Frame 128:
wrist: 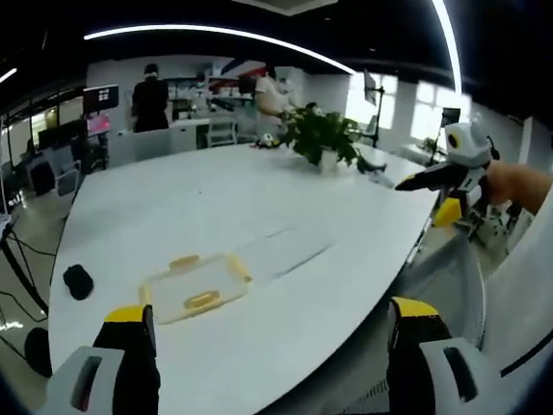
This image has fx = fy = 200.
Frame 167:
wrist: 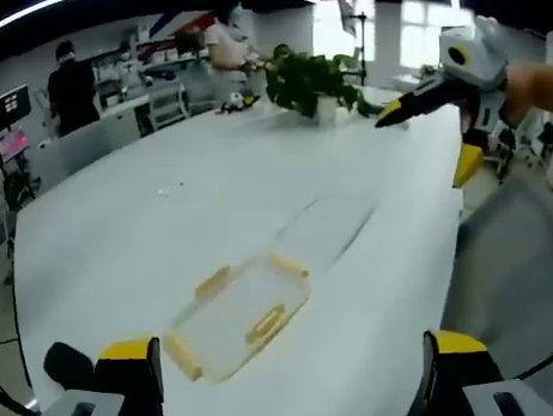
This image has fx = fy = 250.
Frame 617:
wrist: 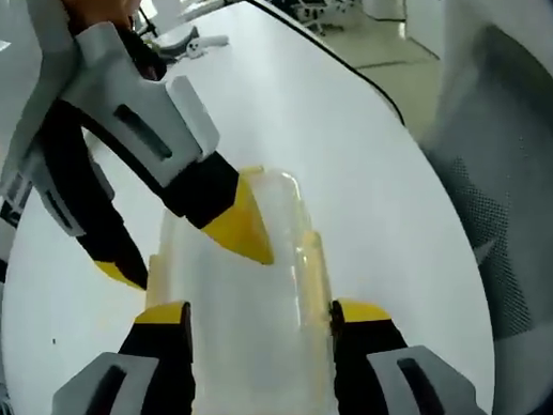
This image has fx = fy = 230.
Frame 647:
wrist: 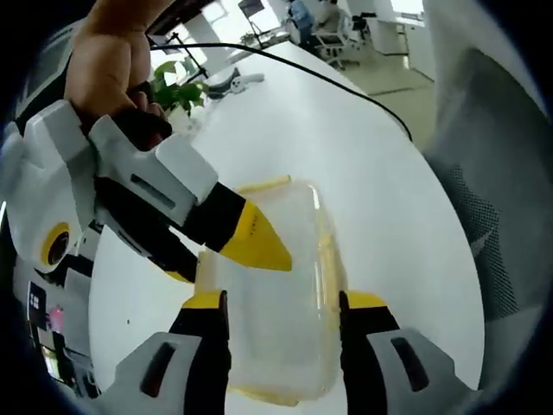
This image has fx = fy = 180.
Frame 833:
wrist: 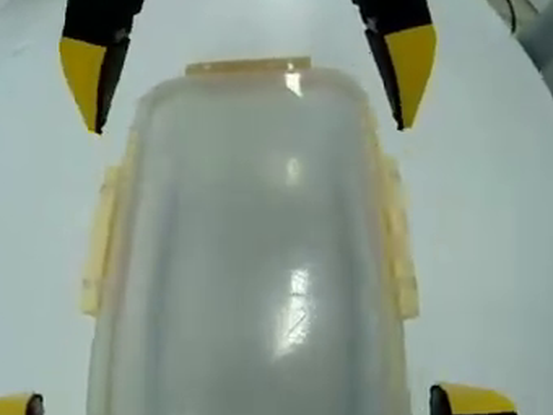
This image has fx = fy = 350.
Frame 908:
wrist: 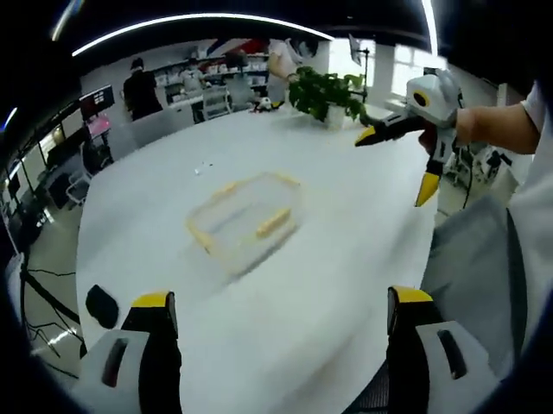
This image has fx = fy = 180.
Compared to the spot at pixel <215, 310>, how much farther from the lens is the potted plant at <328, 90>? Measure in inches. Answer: 16.6 in
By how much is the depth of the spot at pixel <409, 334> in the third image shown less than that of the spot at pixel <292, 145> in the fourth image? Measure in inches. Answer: 5.8 in
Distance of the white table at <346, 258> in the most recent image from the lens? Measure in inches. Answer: 10.9 in
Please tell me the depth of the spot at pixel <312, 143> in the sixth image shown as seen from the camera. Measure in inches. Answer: 24.7 in
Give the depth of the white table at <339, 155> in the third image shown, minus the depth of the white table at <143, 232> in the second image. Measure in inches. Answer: -7.9 in
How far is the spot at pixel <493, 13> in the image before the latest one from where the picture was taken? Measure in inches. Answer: 12.7 in
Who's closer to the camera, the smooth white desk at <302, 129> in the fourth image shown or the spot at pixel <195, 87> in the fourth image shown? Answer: The smooth white desk at <302, 129> in the fourth image shown
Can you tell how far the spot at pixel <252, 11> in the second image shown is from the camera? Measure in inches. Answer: 198.5 in
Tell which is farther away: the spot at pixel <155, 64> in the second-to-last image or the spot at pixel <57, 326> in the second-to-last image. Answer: The spot at pixel <155, 64> in the second-to-last image
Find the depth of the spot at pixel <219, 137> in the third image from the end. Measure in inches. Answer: 16.2 in
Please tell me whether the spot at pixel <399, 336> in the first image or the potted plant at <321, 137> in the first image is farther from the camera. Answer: The potted plant at <321, 137> in the first image
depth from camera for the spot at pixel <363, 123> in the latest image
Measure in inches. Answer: 33.4 in
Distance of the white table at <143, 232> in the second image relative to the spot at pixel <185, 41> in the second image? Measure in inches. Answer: 159.9 in
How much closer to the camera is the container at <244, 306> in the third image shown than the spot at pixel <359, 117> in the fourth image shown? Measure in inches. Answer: 3.2 in
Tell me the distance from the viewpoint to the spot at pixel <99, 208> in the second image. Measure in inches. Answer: 21.2 in
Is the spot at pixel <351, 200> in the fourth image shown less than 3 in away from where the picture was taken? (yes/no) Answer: No
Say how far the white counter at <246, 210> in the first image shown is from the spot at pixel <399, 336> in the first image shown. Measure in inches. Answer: 21.0 in
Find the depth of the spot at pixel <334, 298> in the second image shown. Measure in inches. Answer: 12.1 in
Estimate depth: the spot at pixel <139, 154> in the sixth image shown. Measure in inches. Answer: 26.6 in
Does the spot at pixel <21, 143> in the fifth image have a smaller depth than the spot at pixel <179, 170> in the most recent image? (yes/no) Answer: Yes
